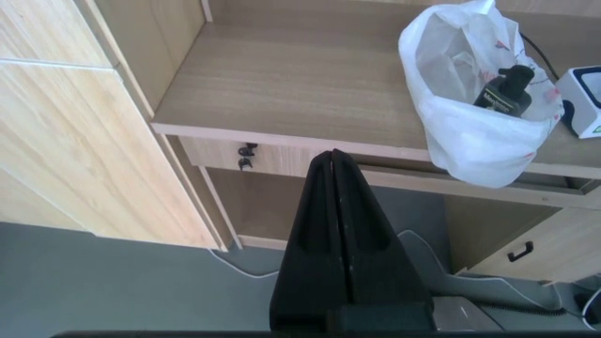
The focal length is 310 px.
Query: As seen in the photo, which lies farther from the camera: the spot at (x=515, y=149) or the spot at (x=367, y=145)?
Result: spot at (x=367, y=145)
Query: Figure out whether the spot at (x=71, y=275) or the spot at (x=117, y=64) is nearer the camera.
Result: spot at (x=117, y=64)
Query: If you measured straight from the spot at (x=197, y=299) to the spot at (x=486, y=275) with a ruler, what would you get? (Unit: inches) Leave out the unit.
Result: 39.9
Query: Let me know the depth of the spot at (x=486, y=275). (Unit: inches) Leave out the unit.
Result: 43.9
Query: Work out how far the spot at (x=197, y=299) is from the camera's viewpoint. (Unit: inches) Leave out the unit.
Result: 42.4
